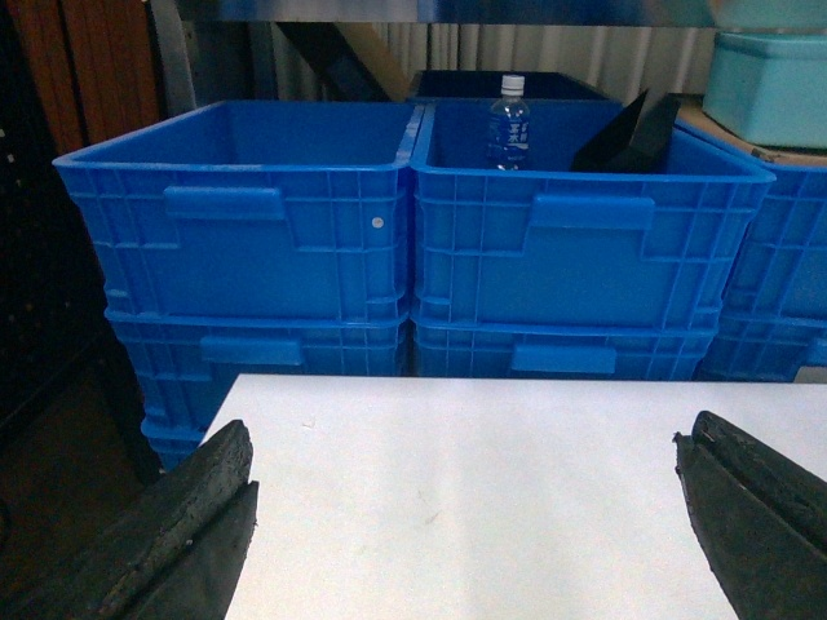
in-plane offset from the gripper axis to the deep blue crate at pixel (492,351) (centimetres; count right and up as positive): 6, -23
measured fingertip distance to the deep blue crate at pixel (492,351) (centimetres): 44
